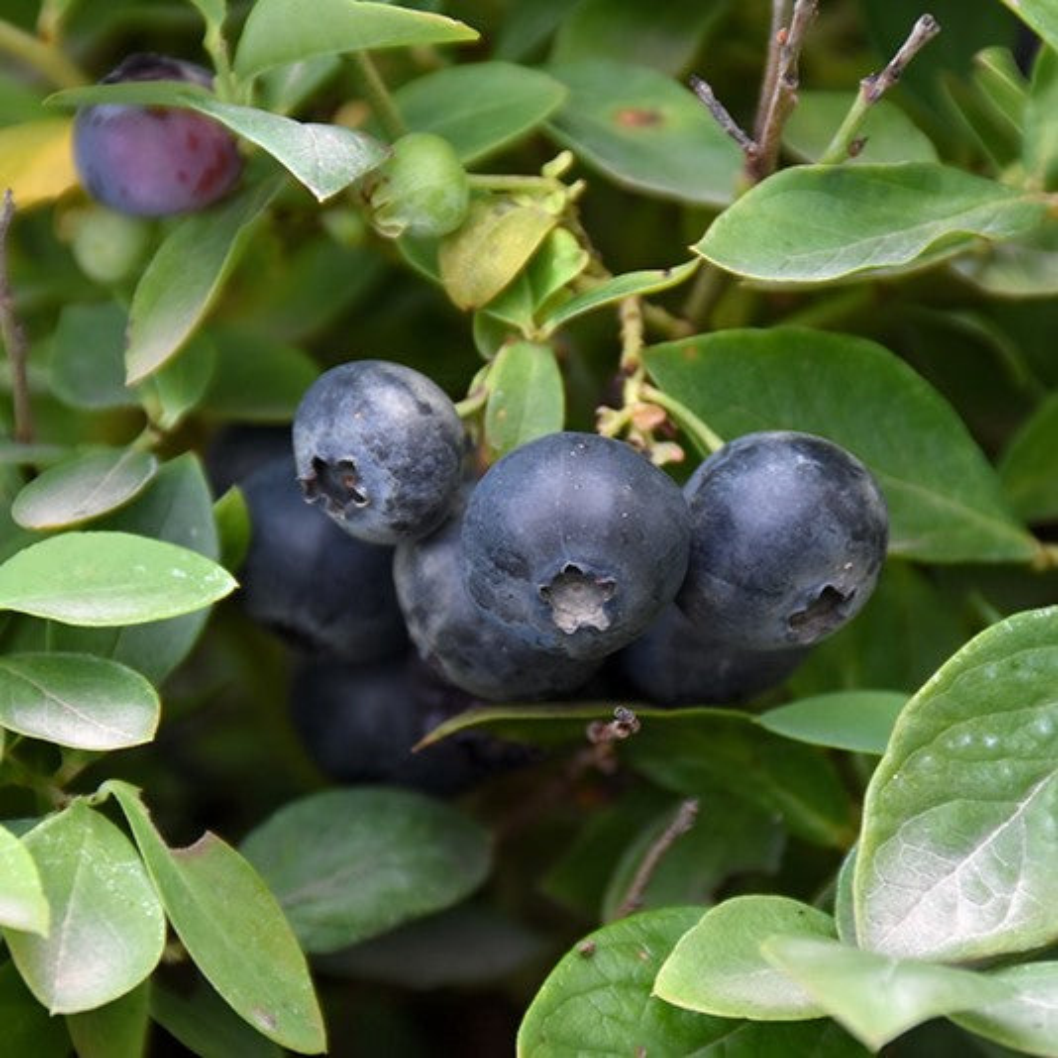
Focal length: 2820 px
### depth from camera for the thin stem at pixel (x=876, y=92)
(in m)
0.192 meters

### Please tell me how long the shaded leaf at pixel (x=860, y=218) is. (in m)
0.024 meters

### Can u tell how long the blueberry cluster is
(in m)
0.044 meters

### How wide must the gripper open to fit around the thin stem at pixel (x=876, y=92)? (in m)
0.002 meters

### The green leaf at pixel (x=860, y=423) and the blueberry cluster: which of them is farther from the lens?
the green leaf

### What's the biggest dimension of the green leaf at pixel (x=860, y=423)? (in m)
0.032 meters

